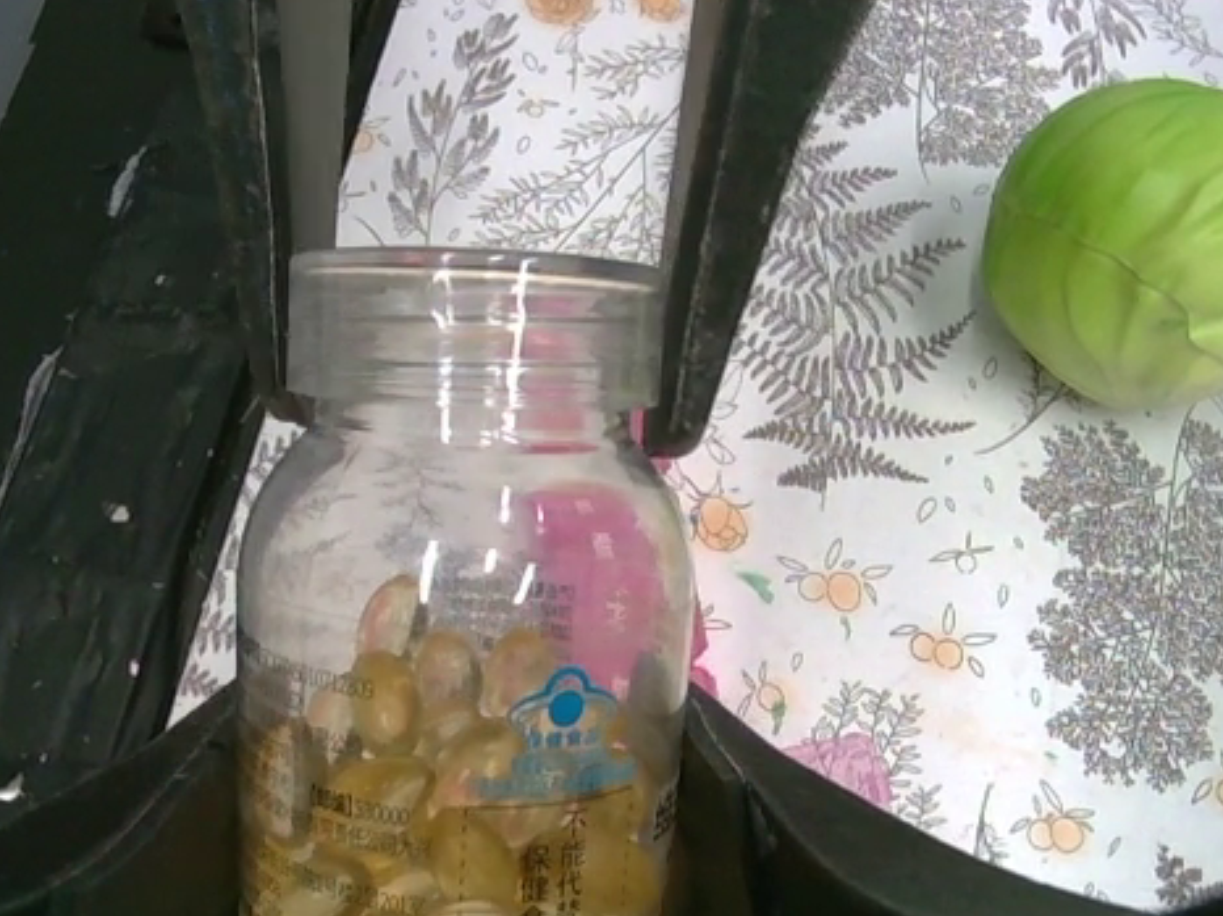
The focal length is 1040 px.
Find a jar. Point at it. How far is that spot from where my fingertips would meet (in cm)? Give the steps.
Where the fingertips would meet: pixel (461, 693), depth: about 14.9 cm
Jar: pixel (465, 568), depth: about 9.8 cm
Ahead = object depth - fingertip depth = 9.8 - 14.9 = -5.1 cm
Right of the fingertips: about 0.1 cm
Down from the fingertips: about -1.8 cm
Distance = sqrt(ahead^2 + right^2 + down^2) = sqrt((-5.1)^2 + 0.1^2 + (-1.8)^2) = 5.4 cm
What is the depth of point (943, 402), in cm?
34.7
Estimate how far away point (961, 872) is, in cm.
7.8
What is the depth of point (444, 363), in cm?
9.8
